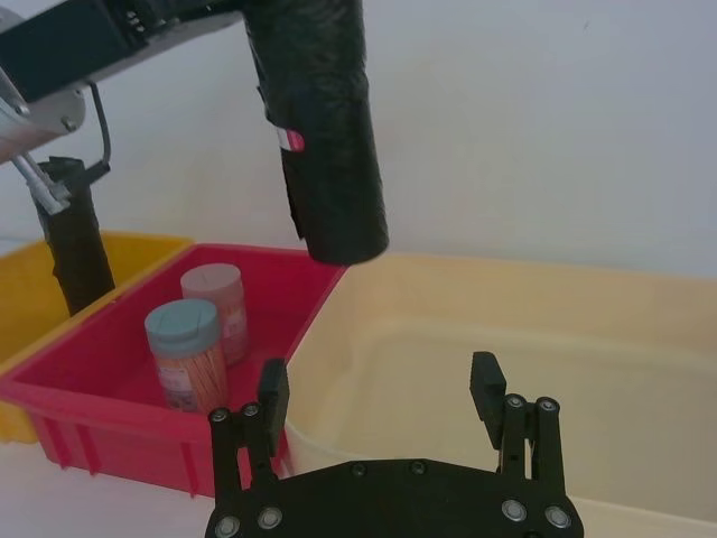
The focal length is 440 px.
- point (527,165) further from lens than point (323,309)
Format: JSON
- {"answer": true}
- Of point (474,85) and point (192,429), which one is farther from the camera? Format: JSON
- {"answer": "point (474,85)"}
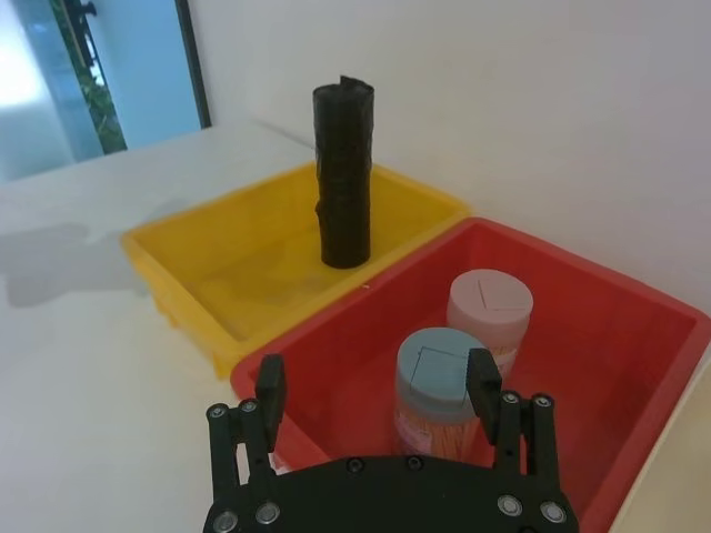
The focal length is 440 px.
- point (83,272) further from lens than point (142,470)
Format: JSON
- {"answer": true}
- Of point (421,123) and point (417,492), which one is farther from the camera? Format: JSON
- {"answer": "point (421,123)"}
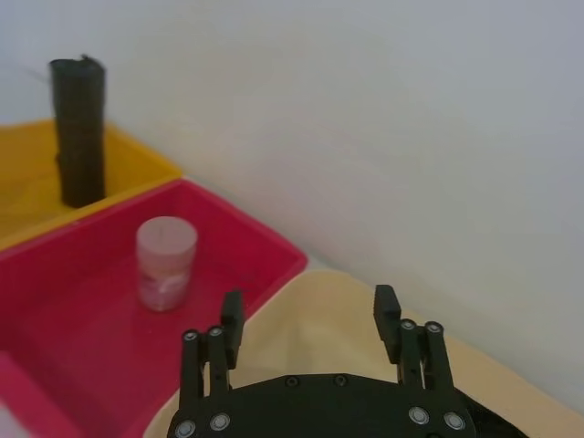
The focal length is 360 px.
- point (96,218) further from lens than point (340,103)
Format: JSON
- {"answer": false}
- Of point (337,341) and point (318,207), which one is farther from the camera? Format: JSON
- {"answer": "point (318,207)"}
